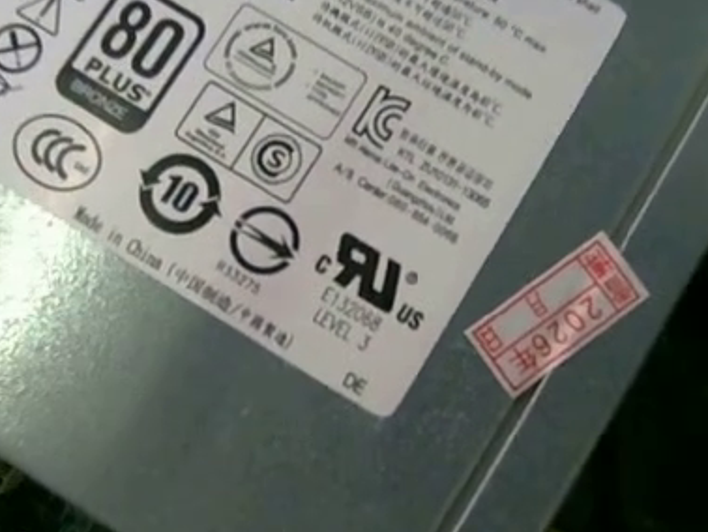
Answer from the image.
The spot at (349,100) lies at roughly 6.5 centimeters from the camera.
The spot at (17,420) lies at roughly 6.0 centimeters from the camera.
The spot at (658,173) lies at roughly 6.6 centimeters from the camera.
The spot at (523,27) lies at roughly 6.7 centimeters from the camera.
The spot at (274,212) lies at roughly 6.4 centimeters from the camera.
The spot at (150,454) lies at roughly 6.0 centimeters from the camera.
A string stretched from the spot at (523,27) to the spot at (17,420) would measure 5.6 centimeters.
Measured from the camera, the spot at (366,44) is 6.6 centimeters away.
